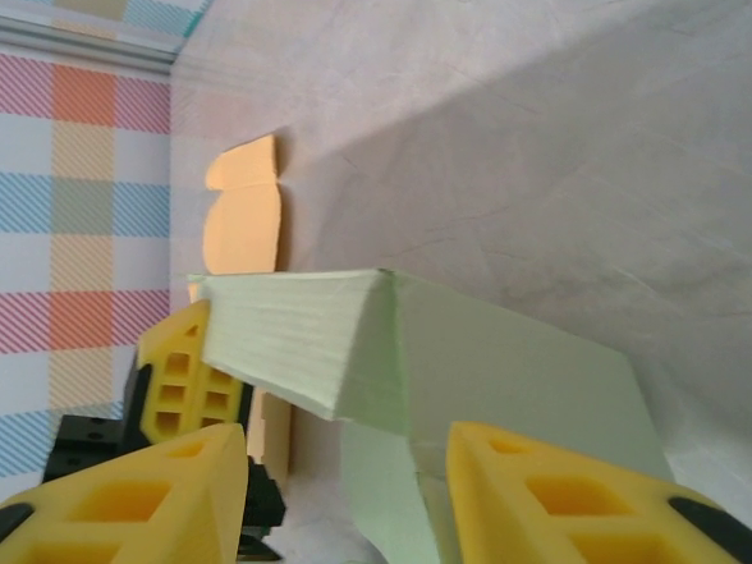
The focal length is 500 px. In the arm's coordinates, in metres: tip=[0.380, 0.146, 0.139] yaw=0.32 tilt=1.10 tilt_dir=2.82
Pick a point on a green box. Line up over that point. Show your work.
Green box: pixel (471, 347)
Where the gripper would land: (440, 430)
Error right in the picture ≈ -0.010 m (measured in the arm's xy plane; from this camera angle, the point appears right of the landing spot)
Error up in the picture ≈ 0.016 m
Picture right, in the arm's axes = (cos(yaw), sin(yaw)) = (cos(0.32), sin(0.32)) = (0.949, 0.315)
Picture up, in the arm's axes = (-sin(yaw), cos(yaw)) = (-0.315, 0.949)
Move = error right · picture right + error up · picture up = -0.010 · (0.949, 0.315) + 0.016 · (-0.315, 0.949) = (-0.015, 0.012) m
New position = tip + move = (0.380, 0.146) + (-0.015, 0.012) = (0.365, 0.158) m
Distance to move = √((-0.015)² + 0.012²) = 0.019 m
Lined up already (within 0.02 m)? 0.019 < 0.02, so yes
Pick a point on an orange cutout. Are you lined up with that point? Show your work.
Orange cutout: pixel (247, 211)
Where the gripper would land: (440, 430)
Error right in the picture ≈ -0.367 m
Error up in the picture ≈ 0.122 m
Picture right, in the arm's axes = (cos(yaw), sin(yaw)) = (cos(0.32), sin(0.32)) = (0.949, 0.315)
Picture up, in the arm's axes = (-sin(yaw), cos(yaw)) = (-0.315, 0.949)
Move = error right · picture right + error up · picture up = -0.367 · (0.949, 0.315) + 0.122 · (-0.315, 0.949) = (-0.387, 0.000) m
New position = tip + move = (0.380, 0.146) + (-0.387, 0.000) = (-0.007, 0.146) m
Distance to move = √((-0.387)² + 0.000²) = 0.387 m
Lined up (within 0.02 m)? 0.387 ≥ 0.02, so no
